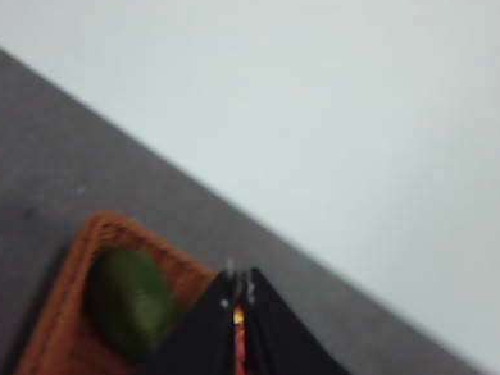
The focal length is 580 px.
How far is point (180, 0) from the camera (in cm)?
69.8
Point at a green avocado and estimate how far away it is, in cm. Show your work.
Pixel: (130, 301)
Endpoints: (97, 332), (160, 270)
Span in the image = √((160 − 97)² + (332 − 270)²) = 88 px
Physical span ≈ 6.0 cm
Distance from the camera = focal length × physical span ÷ span in the image = 580 × 6.0 ÷ 88 = 39.5 cm
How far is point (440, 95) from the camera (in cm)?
75.6
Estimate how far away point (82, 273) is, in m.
0.375
